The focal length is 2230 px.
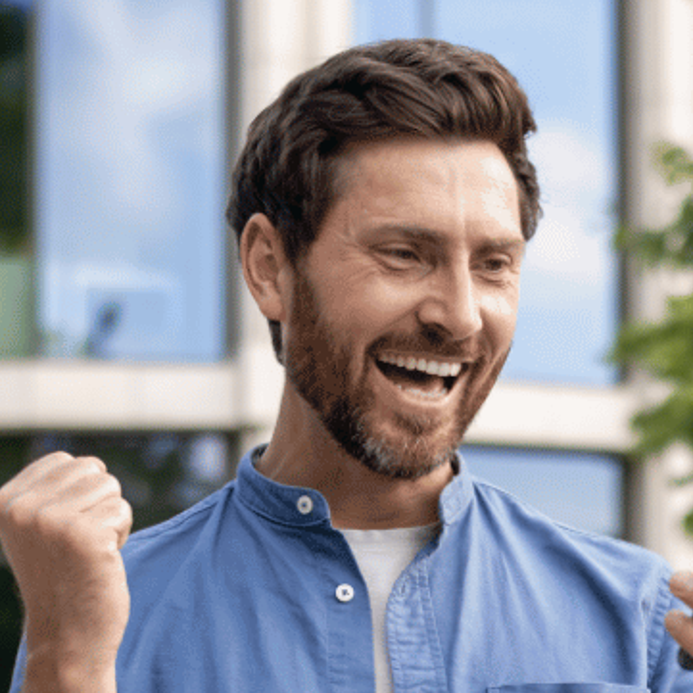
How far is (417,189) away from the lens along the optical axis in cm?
204

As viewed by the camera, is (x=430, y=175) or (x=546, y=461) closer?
(x=430, y=175)

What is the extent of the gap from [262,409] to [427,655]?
45.8 feet

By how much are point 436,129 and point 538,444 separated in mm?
14595

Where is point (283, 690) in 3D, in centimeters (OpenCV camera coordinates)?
(-6, 31, 203)

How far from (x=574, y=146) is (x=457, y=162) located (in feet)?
51.1

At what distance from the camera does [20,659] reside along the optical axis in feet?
6.24

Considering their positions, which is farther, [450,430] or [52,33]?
[52,33]

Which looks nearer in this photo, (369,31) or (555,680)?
(555,680)

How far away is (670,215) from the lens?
16624 millimetres

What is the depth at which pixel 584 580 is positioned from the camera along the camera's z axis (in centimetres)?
215

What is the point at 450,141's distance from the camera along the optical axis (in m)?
2.07

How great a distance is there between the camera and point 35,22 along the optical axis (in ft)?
54.7

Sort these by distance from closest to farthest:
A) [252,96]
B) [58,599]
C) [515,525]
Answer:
[58,599] < [515,525] < [252,96]

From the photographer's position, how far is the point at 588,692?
79.5 inches

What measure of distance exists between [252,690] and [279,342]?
15.1 inches

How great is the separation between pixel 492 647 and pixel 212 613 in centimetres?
26

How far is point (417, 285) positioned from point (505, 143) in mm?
176

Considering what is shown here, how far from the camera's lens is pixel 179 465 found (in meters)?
16.2

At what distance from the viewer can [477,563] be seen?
83.4 inches

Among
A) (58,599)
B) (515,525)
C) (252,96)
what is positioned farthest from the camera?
(252,96)

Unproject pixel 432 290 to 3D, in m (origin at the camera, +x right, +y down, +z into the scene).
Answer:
(0.08, -0.05, 2.02)

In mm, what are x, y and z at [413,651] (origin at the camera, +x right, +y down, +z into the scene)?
(62, 282, 2054)
